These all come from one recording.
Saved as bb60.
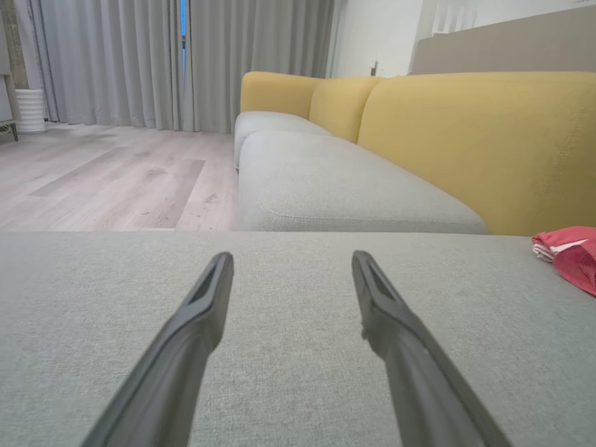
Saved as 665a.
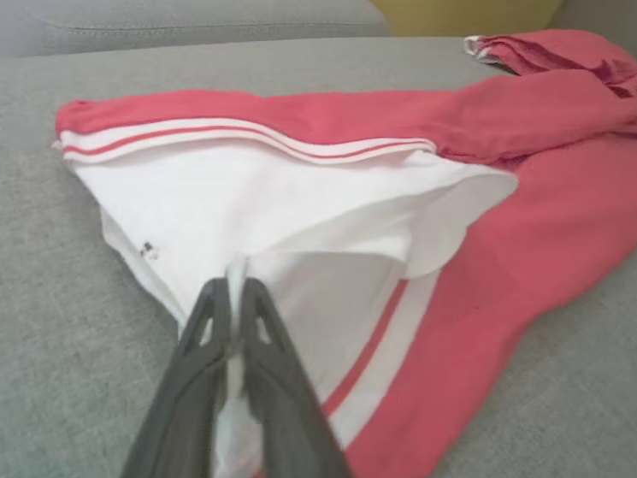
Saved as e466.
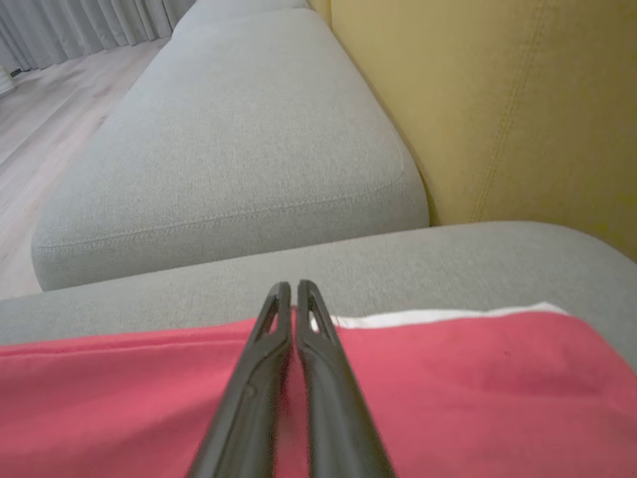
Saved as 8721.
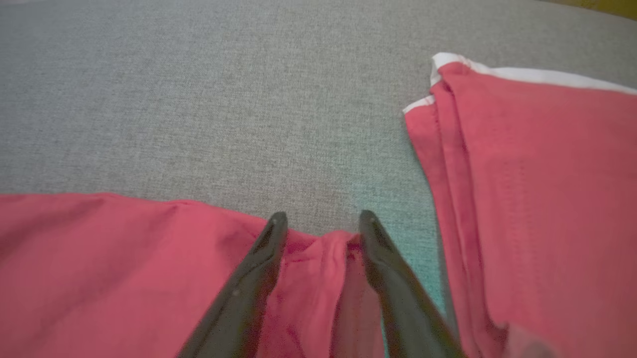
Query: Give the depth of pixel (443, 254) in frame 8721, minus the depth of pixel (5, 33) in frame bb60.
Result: -2206 mm.
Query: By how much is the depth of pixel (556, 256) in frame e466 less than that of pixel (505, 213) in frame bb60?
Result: 444 mm.
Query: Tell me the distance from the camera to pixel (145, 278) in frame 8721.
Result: 104 mm.
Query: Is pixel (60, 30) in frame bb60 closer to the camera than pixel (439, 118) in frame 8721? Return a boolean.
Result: False
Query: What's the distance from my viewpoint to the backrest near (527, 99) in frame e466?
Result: 308 mm.
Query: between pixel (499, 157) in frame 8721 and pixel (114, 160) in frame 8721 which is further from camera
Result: Pixel (114, 160) in frame 8721.
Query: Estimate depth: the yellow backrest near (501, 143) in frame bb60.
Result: 738 mm.
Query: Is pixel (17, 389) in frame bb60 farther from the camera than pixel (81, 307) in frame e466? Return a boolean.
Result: False
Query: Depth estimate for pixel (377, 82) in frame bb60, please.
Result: 1568 mm.
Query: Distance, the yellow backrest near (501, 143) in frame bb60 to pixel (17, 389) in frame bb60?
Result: 924 mm.
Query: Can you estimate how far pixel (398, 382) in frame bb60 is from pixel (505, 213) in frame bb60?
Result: 797 mm.
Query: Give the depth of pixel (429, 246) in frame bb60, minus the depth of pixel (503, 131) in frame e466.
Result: 88 mm.
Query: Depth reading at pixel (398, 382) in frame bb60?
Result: 71 mm.
